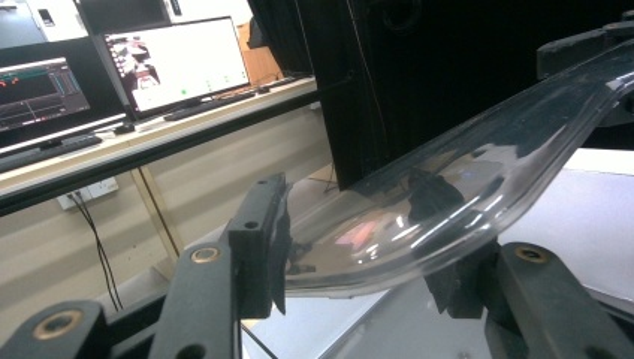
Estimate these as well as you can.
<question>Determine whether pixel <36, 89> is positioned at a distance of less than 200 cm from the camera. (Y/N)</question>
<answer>Y</answer>
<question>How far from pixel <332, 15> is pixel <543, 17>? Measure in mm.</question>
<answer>716 mm</answer>
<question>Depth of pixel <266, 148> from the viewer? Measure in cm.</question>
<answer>159 cm</answer>
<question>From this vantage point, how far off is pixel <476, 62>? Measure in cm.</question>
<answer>121 cm</answer>
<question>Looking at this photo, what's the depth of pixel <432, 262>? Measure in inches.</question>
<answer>3 in</answer>
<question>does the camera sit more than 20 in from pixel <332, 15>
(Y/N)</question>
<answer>Y</answer>
